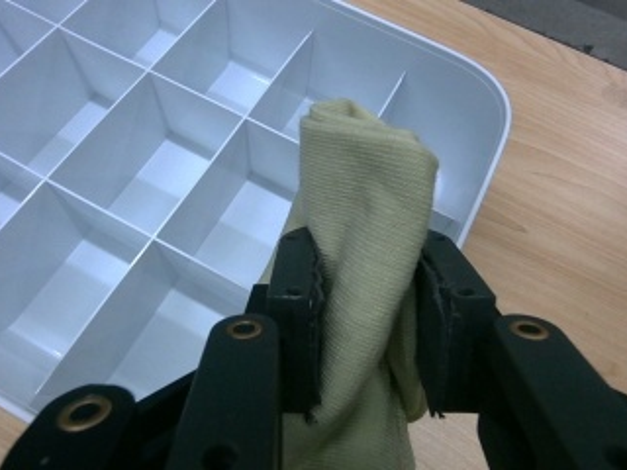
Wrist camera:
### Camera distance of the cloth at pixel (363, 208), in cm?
8.8 cm

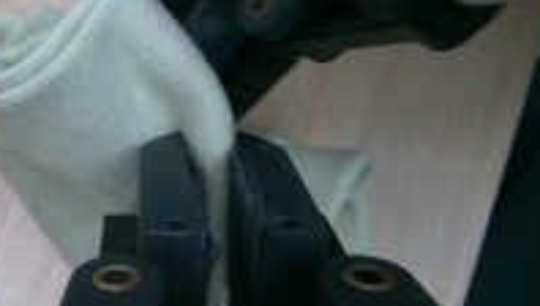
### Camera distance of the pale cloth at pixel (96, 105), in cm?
8.0 cm

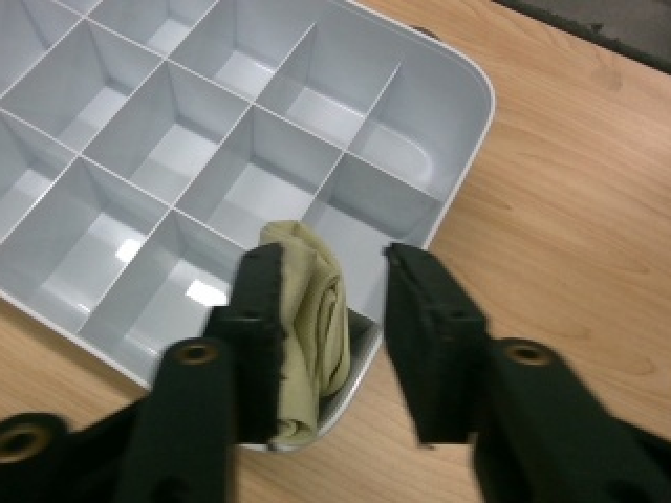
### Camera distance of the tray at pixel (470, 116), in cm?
27.6 cm

